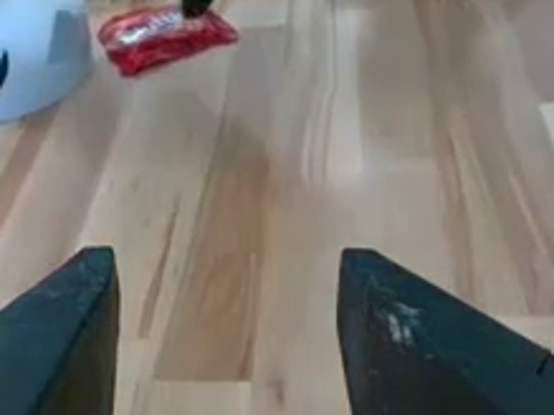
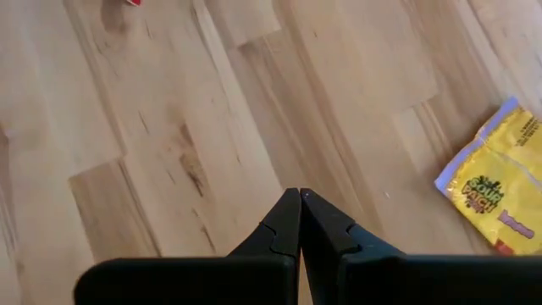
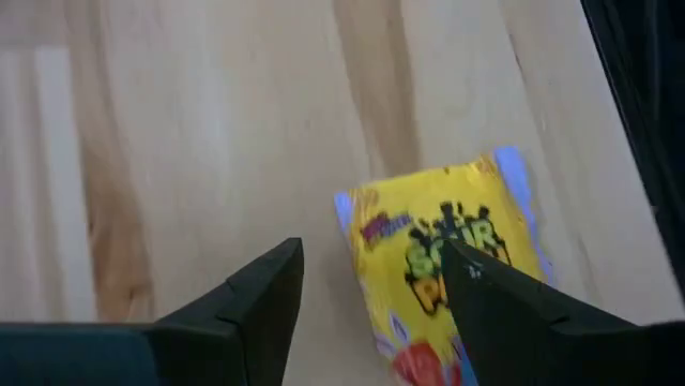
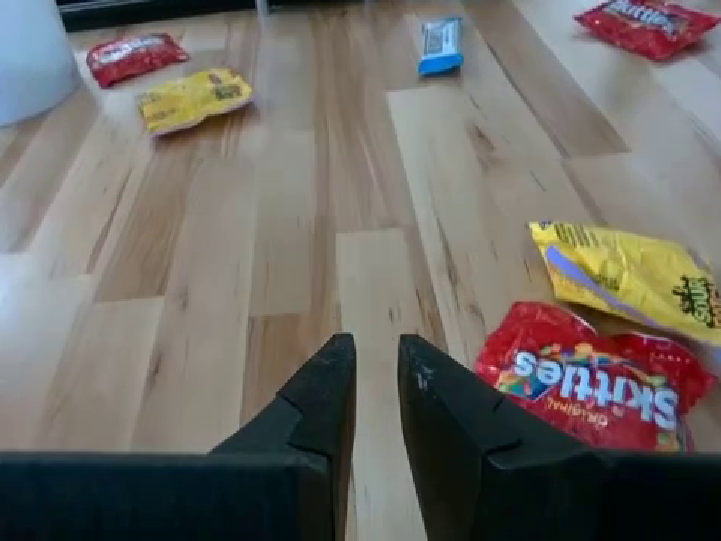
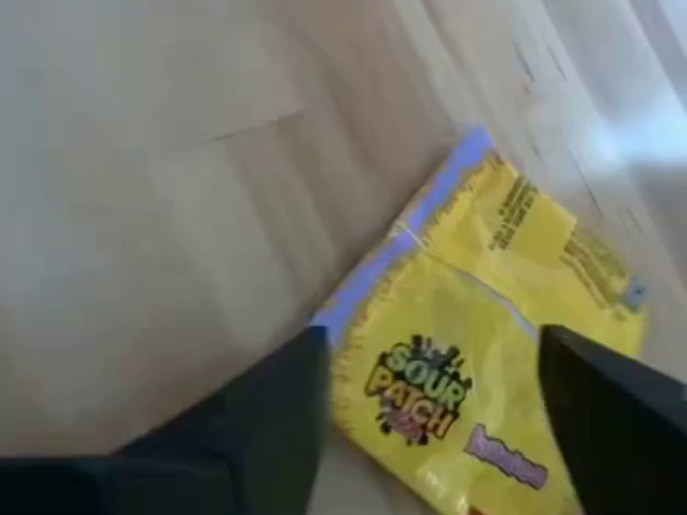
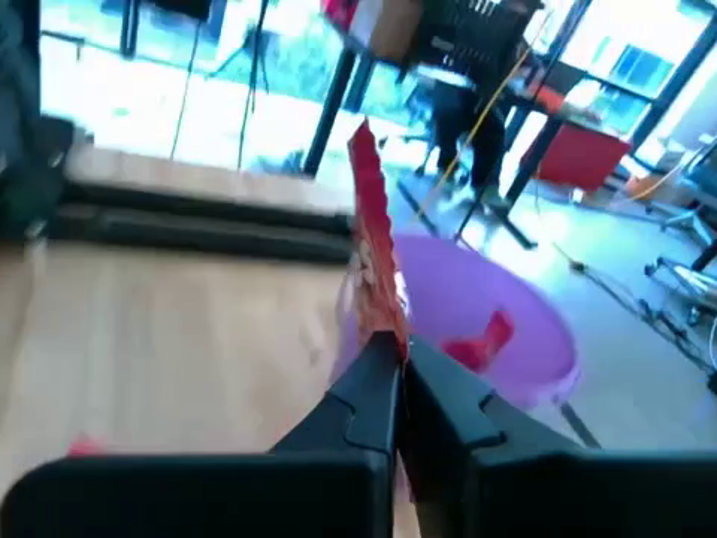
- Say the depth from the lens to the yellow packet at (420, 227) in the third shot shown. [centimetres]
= 12.6
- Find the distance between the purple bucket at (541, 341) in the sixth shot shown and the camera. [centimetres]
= 31.2
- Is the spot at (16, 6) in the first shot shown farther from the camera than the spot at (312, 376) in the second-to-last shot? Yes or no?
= yes
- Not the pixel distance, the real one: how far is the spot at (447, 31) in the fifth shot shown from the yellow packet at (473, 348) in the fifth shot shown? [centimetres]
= 9.1
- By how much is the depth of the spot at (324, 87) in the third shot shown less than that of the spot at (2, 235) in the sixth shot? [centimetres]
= 21.3
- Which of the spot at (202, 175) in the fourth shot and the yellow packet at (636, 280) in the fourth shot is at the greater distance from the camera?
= spot at (202, 175) in the fourth shot
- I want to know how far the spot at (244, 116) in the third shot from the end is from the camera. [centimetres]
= 34.9
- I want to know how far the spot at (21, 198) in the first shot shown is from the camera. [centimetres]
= 41.9
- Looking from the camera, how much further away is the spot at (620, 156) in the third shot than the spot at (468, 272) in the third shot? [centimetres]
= 8.1
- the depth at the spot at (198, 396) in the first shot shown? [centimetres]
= 31.1
